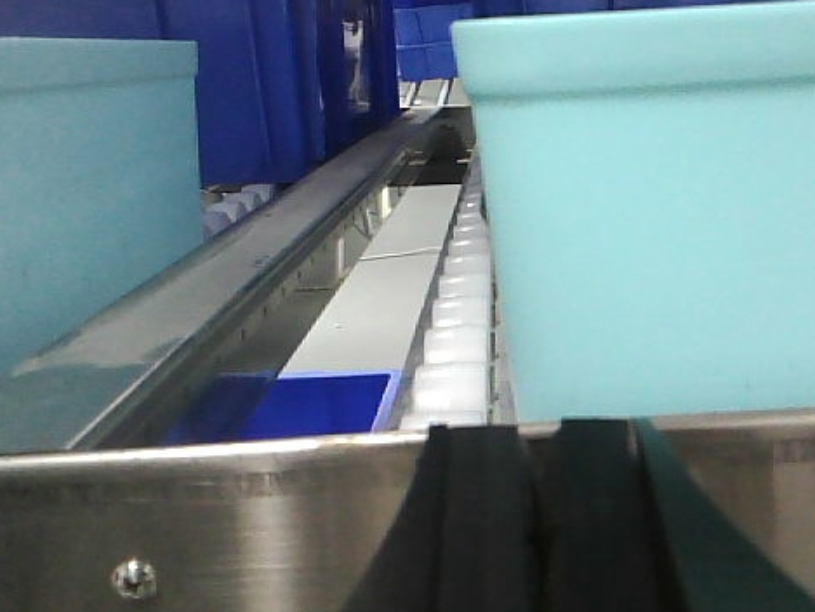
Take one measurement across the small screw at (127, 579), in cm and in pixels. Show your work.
Actual size ≈ 1.0 cm
Edges: (110, 579), (157, 579)
Size in pixels = 157 - 110 = 47 px
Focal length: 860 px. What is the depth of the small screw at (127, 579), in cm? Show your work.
Depth = focal length · actual size / size in pixels = 860 · 1.0 / 47 = 18.3 cm
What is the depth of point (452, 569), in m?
0.08
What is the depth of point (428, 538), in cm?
8.9
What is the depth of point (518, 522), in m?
0.09
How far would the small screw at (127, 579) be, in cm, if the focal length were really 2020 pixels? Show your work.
Depth = focal length · actual size / size in pixels = 2020 · 1.0 / 47 = 43.0 cm
